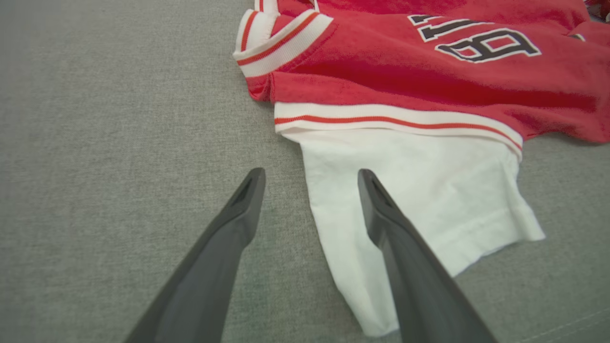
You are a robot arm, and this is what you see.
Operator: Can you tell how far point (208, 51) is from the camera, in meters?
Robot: ~0.185 meters
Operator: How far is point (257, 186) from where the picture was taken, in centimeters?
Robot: ~9.4 centimeters
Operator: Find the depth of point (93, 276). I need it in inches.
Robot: ~4.1 inches
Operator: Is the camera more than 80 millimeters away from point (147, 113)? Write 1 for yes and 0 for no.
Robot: 1
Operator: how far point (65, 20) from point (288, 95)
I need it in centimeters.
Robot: ~26.7 centimeters
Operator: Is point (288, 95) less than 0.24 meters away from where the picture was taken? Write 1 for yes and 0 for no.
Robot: 1
